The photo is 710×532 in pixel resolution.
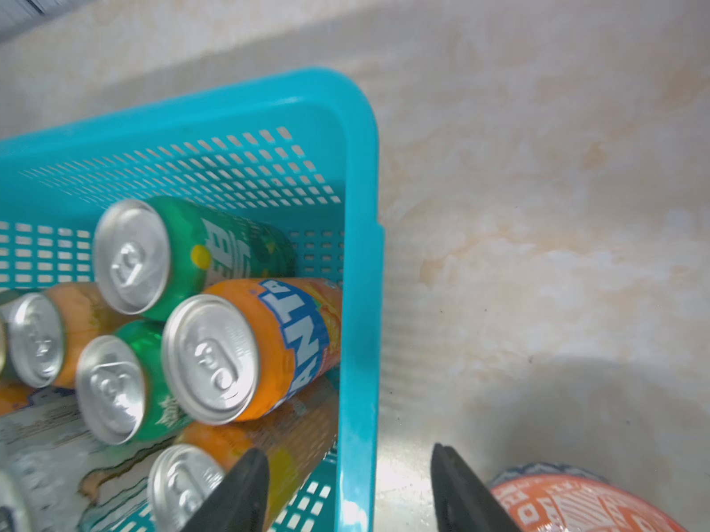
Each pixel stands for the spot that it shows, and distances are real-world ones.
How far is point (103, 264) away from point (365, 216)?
140 mm

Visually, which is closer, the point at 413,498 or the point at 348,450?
the point at 348,450

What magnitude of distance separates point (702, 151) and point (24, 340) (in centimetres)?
40.0

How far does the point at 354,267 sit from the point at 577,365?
157 mm

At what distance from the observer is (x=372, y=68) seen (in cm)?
23.0

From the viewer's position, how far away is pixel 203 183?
217mm

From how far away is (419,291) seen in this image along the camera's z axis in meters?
0.212

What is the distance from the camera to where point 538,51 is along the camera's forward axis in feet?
0.626

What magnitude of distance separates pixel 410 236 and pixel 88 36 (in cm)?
44.4

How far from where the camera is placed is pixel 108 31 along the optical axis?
0.344 m

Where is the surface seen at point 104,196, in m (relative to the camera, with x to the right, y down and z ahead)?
(-0.214, -0.055, 0.253)

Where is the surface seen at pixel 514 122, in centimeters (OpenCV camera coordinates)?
(10.1, -8.4, 19.4)

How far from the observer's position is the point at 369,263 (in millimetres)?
114

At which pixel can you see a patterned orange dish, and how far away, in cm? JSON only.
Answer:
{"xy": [576, 506], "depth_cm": 13.2}

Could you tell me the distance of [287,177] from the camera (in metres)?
0.200

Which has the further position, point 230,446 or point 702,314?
point 702,314

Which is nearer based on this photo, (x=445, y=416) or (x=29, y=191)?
(x=445, y=416)

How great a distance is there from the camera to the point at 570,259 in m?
0.181
